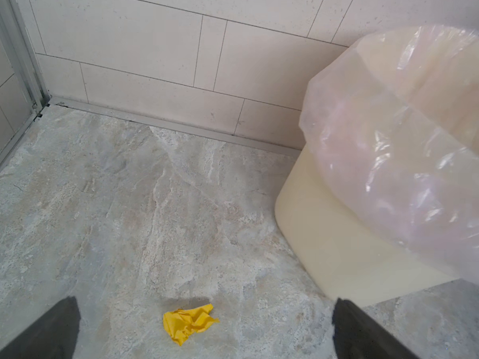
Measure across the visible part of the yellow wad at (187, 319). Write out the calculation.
Actual size ~ 6.0 cm
Edge pixels: (167, 332), (212, 305)
Size in pixels = sqrt((212 - 167)**2 + (332 - 305)**2) = 52 px
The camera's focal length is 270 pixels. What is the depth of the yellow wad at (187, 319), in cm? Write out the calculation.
Distance = focal length * actual size / size in pixels = 270 * 6.0 / 52 = 31.2 cm
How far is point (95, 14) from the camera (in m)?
0.43
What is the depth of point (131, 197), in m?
0.42
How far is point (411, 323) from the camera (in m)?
0.36
